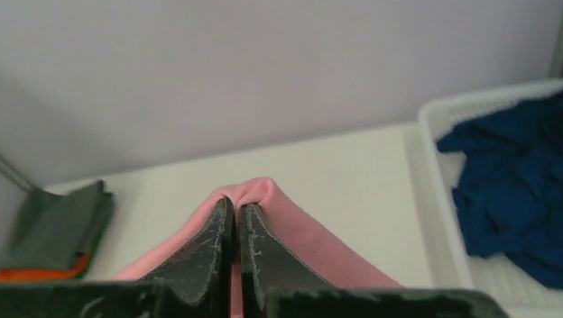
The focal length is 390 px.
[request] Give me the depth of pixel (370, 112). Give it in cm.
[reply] About 77.6 centimetres.
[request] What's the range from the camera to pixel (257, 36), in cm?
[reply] About 66.1 centimetres.
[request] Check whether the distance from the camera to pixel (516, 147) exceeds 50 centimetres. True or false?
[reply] true
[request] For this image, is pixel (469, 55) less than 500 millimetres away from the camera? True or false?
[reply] false
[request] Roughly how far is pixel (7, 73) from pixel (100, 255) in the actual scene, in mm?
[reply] About 412 millimetres apart.
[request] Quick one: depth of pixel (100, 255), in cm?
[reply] The camera is 75.8 centimetres from pixel (100, 255).
